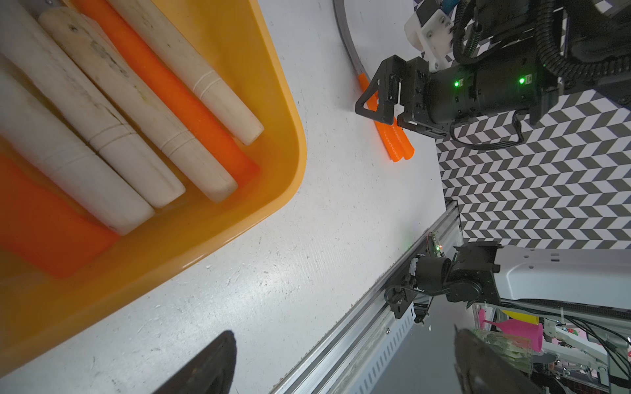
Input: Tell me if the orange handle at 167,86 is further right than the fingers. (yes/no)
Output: No
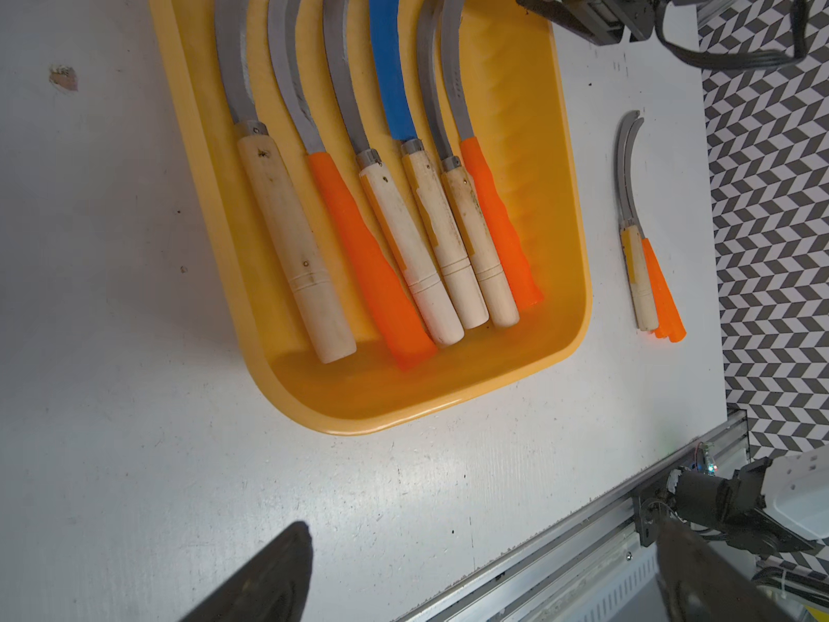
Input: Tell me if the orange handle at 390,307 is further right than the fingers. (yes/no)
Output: No
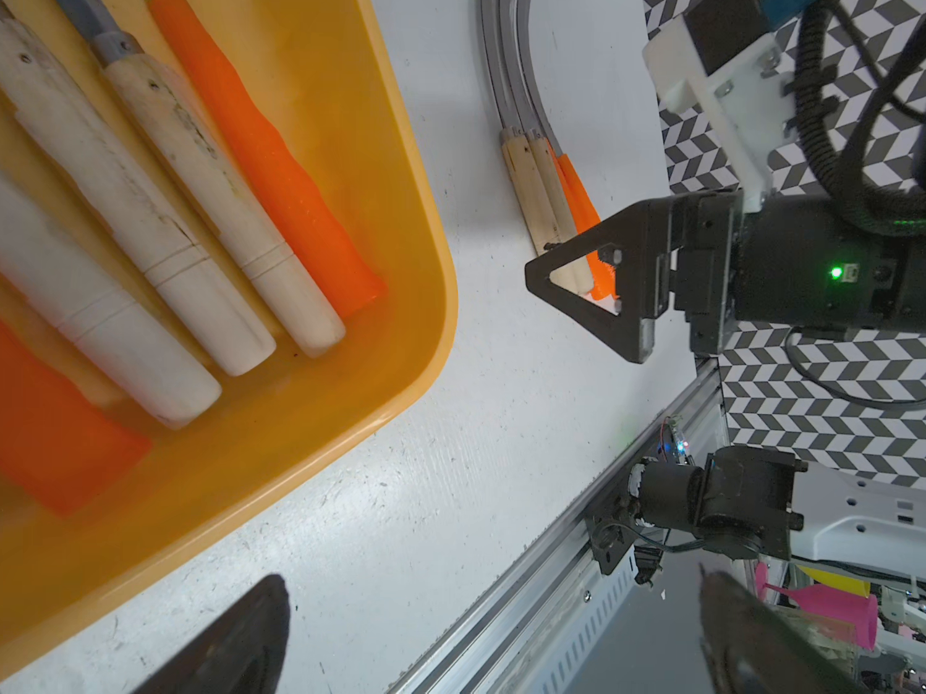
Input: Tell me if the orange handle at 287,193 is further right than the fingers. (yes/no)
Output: No
